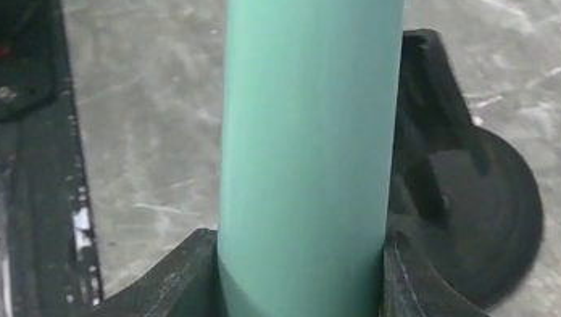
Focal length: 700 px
Tell me if pixel (173, 129) is farther away than pixel (323, 16). Yes or no? yes
What's the camera depth reading for pixel (331, 45)? roughly 117 millimetres
depth check: pixel (363, 92) vs pixel (5, 105), which is farther pixel (5, 105)
Pixel (58, 127): less than 230 millimetres from camera? Yes or no? no
Under 300 millimetres from the camera, pixel (197, 156)? Yes or no? no
How far apart are pixel (197, 156) and pixel (58, 127) in real space, point to point? roughly 124 millimetres
